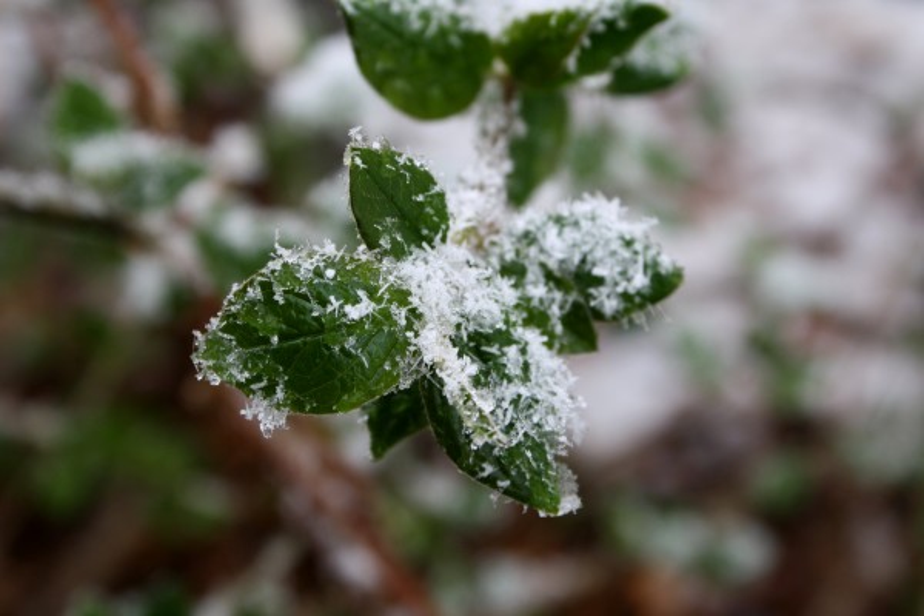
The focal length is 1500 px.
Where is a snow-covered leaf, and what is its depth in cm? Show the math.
Location: (311, 333)
Edges: (196, 348), (407, 319)
Size in pixels = sqrt((407 - 196)^2 + (348 - 319)^2) = 213 px
Real size ≈ 2.1 cm
Distance from the camera = focal length * real size / size in pixels = 1500 * 2.1 / 213 = 14.8 cm
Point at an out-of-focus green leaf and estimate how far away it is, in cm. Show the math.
Location: (136, 168)
Edges: (71, 162), (202, 174)
Size in pixels = sqrt((202 - 71)^2 + (174 - 162)^2) = 132 px
Real size ≈ 2.1 cm
Distance from the camera = focal length * real size / size in pixels = 1500 * 2.1 / 132 = 23.9 cm
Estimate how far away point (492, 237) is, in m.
0.168
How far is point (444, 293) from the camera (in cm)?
15.0
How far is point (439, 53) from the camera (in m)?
0.185
